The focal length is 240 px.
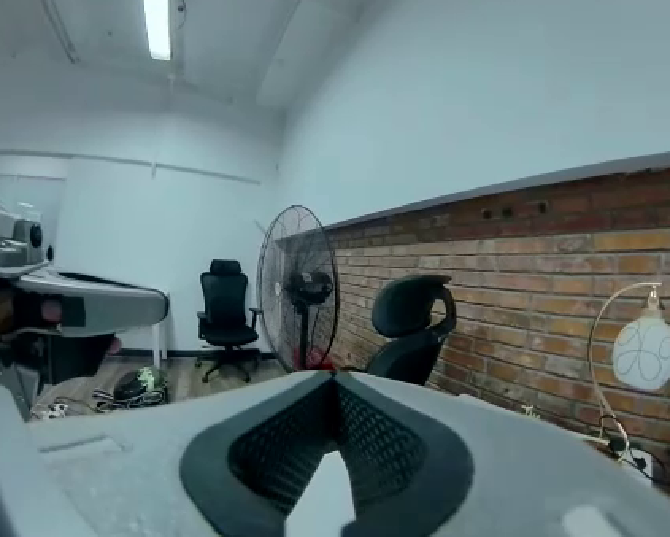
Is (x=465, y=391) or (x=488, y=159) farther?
(x=465, y=391)

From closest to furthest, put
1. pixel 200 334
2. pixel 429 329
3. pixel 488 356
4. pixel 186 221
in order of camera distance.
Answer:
pixel 429 329 < pixel 488 356 < pixel 200 334 < pixel 186 221

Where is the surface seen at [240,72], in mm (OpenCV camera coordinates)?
(-1051, -2139, 2091)

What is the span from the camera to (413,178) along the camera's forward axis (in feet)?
2.958

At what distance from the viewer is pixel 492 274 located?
73.8 cm

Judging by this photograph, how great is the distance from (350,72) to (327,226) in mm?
1105

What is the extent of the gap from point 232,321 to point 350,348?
4.961 feet

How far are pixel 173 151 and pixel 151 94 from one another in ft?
2.742

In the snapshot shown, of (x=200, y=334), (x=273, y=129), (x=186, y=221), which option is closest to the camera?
(x=200, y=334)

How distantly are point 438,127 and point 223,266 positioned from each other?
7.867ft

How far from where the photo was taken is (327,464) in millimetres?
438

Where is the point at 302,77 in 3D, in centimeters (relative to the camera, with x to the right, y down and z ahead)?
(-35.0, -200.2, 210.5)

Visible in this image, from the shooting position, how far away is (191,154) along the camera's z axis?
232.4 cm

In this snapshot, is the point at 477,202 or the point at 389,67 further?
the point at 389,67

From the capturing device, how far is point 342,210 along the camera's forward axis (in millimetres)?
1396

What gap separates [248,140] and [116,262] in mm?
2024

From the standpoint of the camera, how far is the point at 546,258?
580 millimetres

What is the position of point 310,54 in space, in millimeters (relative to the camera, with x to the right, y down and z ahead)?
(-239, -1992, 1788)

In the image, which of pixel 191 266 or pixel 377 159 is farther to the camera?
pixel 191 266

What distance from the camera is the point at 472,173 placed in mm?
671

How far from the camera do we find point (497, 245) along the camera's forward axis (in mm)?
725

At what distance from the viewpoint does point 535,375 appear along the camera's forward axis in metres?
0.576

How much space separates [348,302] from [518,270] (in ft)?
3.348
